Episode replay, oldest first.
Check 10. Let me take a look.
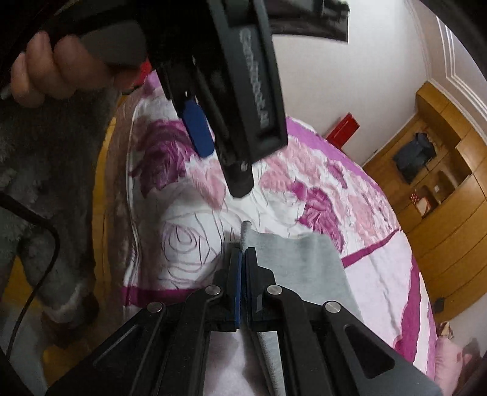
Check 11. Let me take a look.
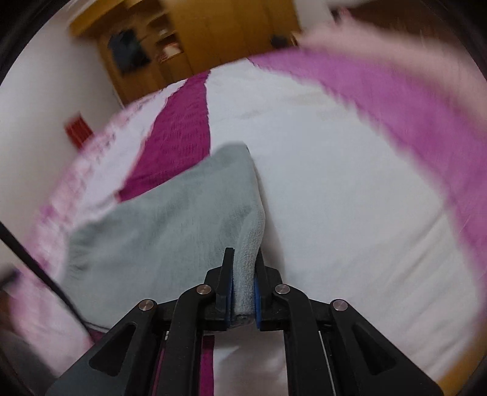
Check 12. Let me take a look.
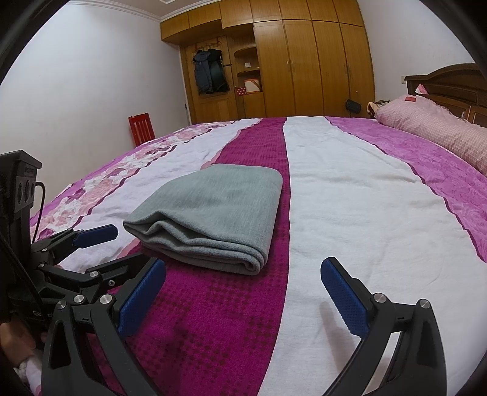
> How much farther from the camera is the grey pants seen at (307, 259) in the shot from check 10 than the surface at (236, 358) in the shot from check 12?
8.0 cm.
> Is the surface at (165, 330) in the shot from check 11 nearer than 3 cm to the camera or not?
No.
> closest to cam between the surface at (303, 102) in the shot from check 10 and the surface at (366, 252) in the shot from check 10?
The surface at (366, 252) in the shot from check 10.
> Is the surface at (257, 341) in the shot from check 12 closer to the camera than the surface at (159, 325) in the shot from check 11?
No.
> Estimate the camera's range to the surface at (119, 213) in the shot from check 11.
22.3 cm.
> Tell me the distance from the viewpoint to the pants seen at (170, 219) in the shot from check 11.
20.0 cm.
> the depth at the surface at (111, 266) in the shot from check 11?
18.1 cm.
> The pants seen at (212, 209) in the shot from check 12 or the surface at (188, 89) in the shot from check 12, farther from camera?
The surface at (188, 89) in the shot from check 12.
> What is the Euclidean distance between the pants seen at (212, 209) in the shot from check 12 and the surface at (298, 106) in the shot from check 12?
252.6 cm.
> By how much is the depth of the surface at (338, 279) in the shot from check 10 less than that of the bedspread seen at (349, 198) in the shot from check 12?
5.9 cm.
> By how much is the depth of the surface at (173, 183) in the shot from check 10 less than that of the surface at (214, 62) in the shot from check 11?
182.1 cm.
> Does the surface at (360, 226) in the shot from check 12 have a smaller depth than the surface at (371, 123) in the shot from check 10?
Yes.
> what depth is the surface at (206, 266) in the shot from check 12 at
15.5 cm.
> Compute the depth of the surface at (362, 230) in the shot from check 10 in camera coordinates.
32.2 cm.
